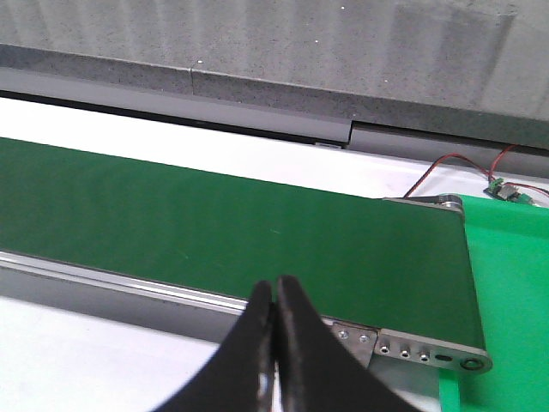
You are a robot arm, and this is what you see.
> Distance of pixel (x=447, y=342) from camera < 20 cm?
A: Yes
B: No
B
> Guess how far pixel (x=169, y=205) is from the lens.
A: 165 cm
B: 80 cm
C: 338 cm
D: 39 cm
D
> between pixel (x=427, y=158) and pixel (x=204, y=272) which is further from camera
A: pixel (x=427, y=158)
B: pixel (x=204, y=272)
A
